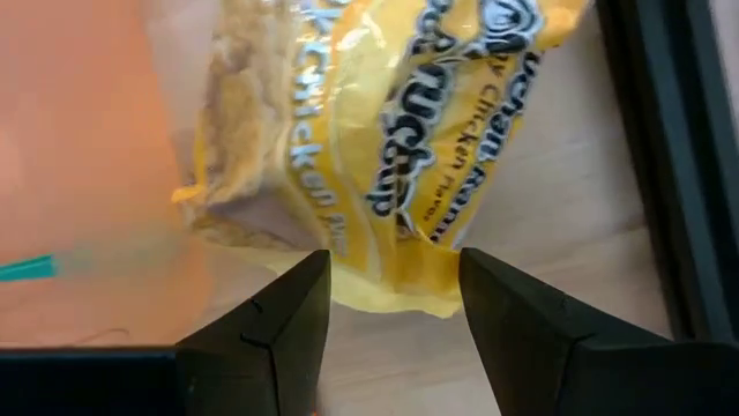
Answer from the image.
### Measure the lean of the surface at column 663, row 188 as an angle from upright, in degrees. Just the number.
0

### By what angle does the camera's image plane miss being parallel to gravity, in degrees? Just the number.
79

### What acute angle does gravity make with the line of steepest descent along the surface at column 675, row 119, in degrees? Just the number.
88

